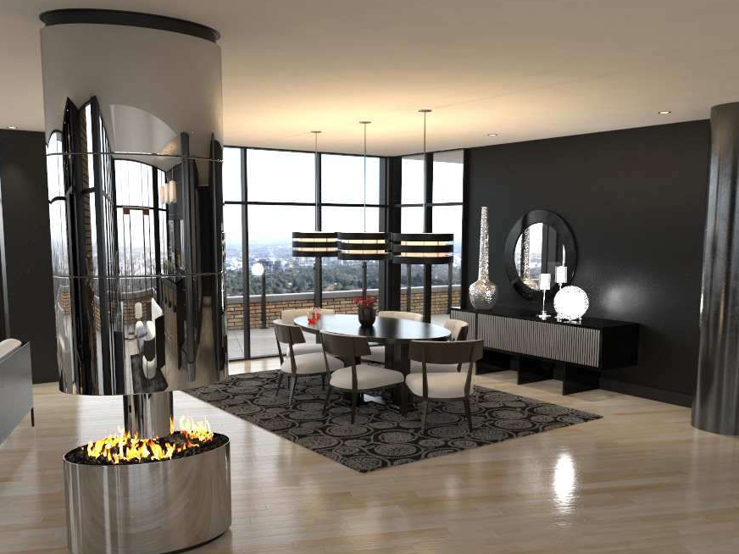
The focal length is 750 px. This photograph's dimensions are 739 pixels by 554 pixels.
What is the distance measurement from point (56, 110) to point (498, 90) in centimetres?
322

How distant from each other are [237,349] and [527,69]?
5.98 m

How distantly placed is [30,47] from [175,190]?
1.40 meters

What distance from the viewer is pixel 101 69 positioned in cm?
360

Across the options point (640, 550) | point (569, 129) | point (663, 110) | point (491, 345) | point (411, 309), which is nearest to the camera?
point (640, 550)

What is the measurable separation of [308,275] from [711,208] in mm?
5426

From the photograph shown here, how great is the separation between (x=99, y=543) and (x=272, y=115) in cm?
429

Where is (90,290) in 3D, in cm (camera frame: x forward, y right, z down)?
(366, -137, 7)

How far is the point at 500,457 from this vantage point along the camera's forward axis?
5593 mm

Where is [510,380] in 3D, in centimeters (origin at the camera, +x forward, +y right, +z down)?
(848, 161, 119)

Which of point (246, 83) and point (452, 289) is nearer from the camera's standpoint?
point (246, 83)

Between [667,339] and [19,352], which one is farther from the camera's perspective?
[667,339]

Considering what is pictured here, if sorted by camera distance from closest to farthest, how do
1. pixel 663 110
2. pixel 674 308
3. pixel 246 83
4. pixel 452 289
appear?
pixel 246 83
pixel 663 110
pixel 674 308
pixel 452 289

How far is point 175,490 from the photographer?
3.84 m

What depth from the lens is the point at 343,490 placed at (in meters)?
4.88

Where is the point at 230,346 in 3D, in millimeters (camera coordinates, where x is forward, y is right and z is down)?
(9645, -1796, 897)

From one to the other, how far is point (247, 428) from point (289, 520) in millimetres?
2135

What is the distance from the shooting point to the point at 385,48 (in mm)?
4355

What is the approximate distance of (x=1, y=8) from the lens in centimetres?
357

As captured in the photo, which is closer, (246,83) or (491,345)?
(246,83)

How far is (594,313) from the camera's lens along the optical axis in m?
8.12

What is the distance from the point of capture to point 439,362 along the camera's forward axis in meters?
6.14

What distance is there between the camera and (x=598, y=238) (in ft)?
26.4
